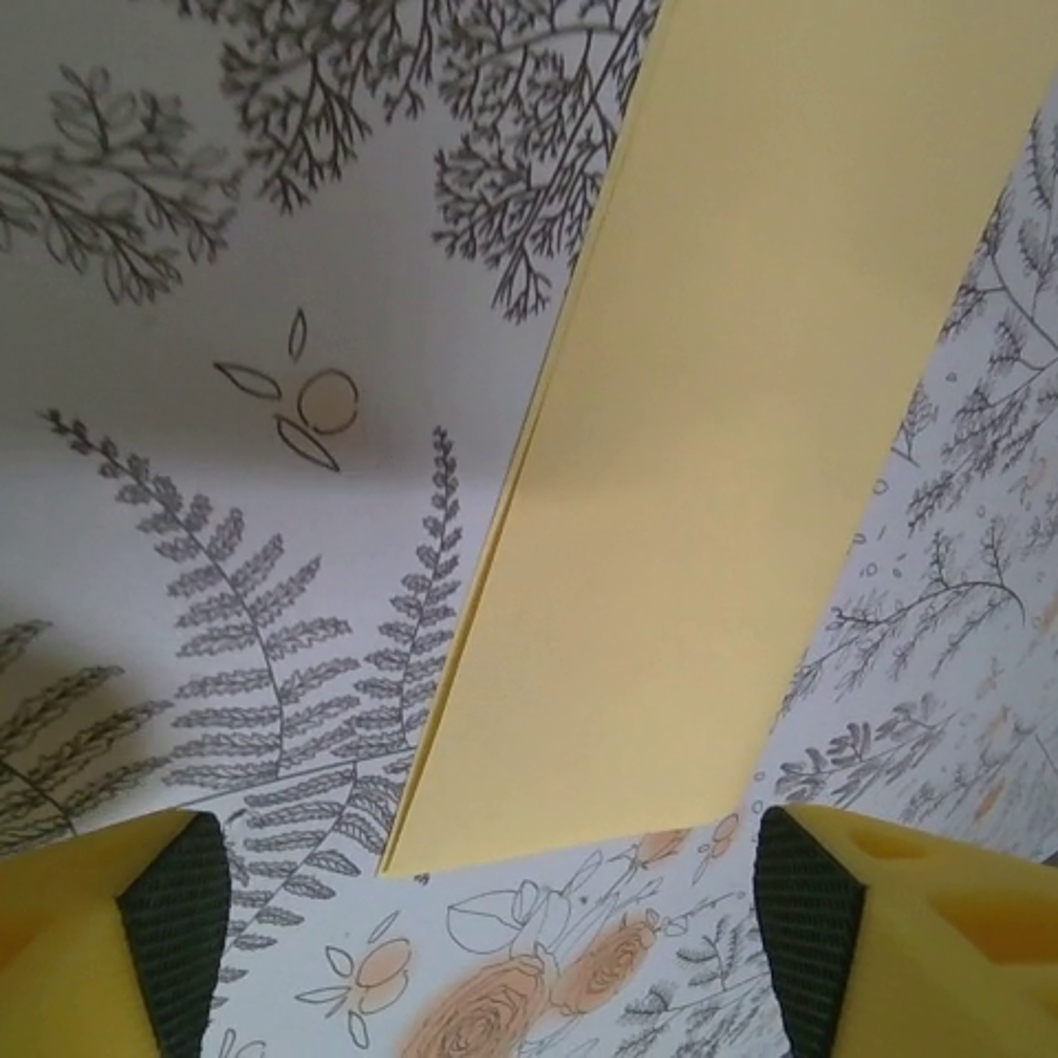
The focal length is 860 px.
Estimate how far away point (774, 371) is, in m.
0.138
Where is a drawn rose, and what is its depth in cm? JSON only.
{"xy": [611, 959], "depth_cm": 19.8}
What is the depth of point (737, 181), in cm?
11.7
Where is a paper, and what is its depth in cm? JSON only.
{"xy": [816, 155], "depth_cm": 12.5}
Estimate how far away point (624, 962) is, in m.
0.202
